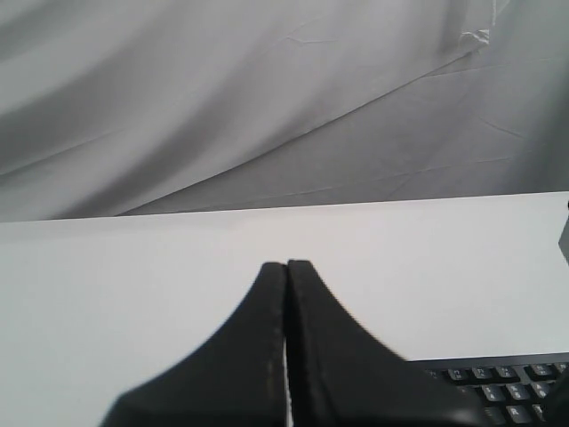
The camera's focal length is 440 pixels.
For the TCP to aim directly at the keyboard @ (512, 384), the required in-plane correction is 115 millimeters to the right and 98 millimeters down.
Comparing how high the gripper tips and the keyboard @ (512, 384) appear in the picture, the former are higher.
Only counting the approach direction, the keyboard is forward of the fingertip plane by 76 millimeters.
